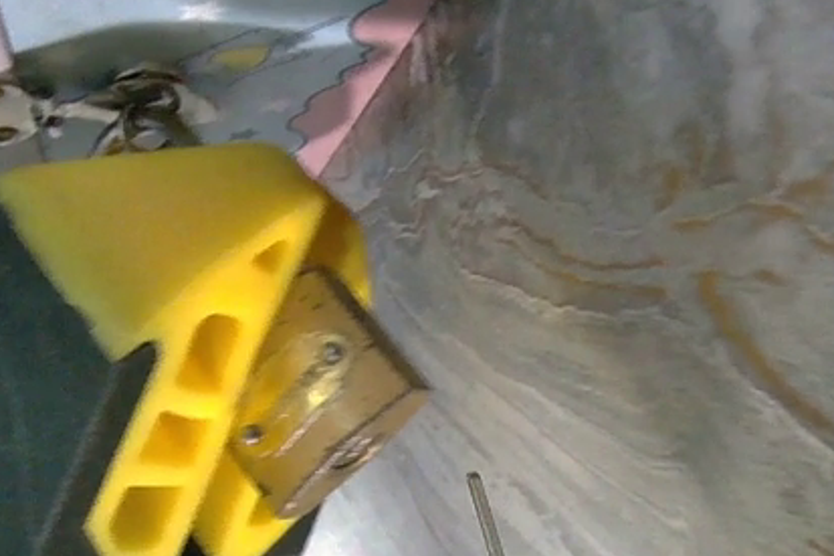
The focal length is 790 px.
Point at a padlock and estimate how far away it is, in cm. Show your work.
Position in the image: (332, 397)
Edges: (232, 455), (379, 328)
Span in pixels = √((379 - 232)² + (455 - 328)²) = 194 px
True span ≈ 3.0 cm
Distance from the camera = focal length × true span / span in pixels = 790 × 3.0 / 194 = 12.2 cm
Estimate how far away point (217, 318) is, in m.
0.112
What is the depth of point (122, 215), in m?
0.105
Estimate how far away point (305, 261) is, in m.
0.121
